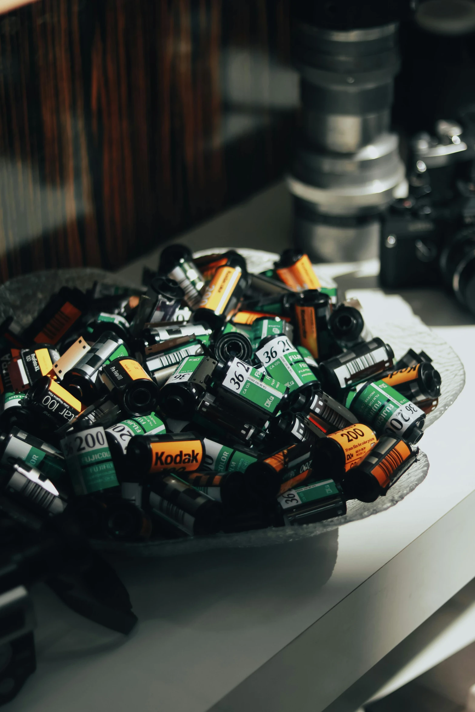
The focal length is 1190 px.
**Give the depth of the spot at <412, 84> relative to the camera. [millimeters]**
994 mm

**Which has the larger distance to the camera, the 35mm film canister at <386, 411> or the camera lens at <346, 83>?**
The camera lens

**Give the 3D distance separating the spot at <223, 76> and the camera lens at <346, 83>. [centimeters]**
13.4 cm

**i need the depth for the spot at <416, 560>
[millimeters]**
605 mm

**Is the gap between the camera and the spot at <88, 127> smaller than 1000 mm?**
Yes

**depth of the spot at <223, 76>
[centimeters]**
89.6 cm

